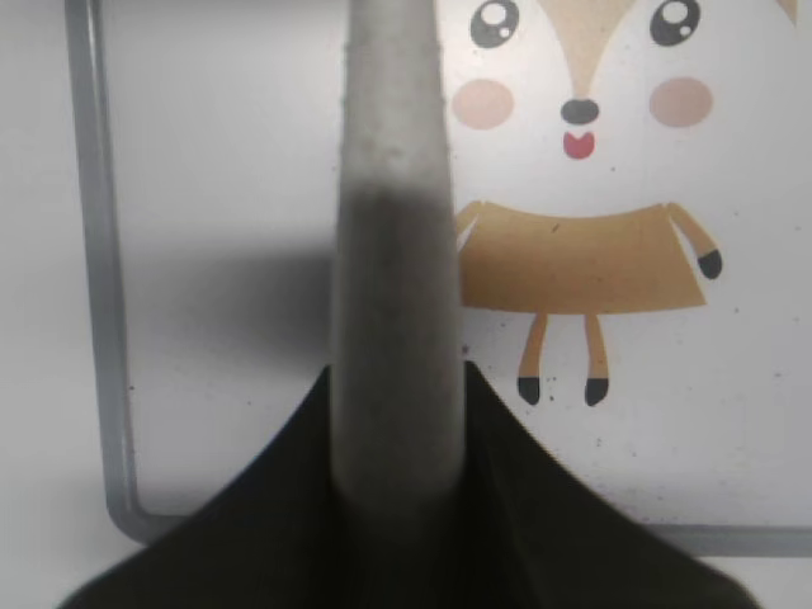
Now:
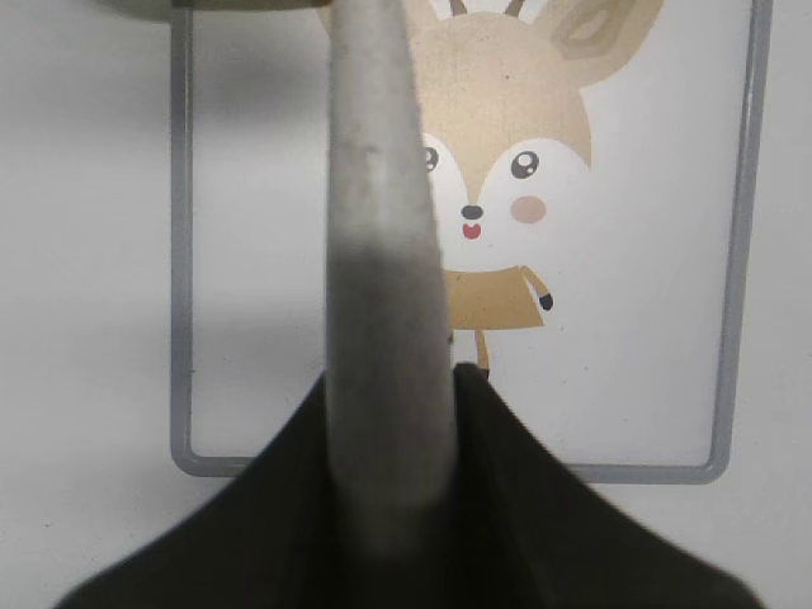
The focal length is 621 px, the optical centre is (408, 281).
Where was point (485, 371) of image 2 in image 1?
[602, 381]
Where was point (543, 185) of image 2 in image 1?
[708, 57]
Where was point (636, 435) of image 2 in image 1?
out of view
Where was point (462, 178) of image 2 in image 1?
[563, 51]
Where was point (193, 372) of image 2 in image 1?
[132, 389]
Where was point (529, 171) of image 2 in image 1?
[683, 33]
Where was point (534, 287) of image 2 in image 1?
[690, 239]
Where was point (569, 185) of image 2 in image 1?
[755, 55]
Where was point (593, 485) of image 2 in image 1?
[776, 556]
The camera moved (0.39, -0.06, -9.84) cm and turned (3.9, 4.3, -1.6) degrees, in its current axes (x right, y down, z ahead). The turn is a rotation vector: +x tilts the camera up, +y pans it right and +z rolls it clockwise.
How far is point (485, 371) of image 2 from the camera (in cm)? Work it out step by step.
In image 1: (602, 381)
Lens distortion: small
Without the rotation = (602, 381) rotated by (-3.9, -4.3, 1.6) degrees = (551, 427)
Disparity in x = 551 - 485 = 66 px
Pixels from centre = 551 - 408 = 143 px
Depth = (focal length * move right - pixels from centre * move ahead) / disparity = (621 * 0.39 - 143 * (-9.84)) / 66 = (242.19 - (-1407.12)) / 66 = 1649.31 / 66 = 25.0 cm
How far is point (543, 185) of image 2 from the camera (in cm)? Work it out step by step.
In image 1: (708, 57)
Lens distortion: small
Without the rotation = (708, 57) rotated by (-3.9, -4.3, 1.6) degrees = (652, 117)
Disparity in x = 652 - 543 = 109 px
Pixels from centre = 652 - 408 = 244 px
Depth = (focal length * move right - pixels from centre * move ahead) / disparity = (621 * 0.39 - 244 * (-9.84)) / 109 = (242.19 - (-2400.96)) / 109 = 2643.15 / 109 = 24.2 cm
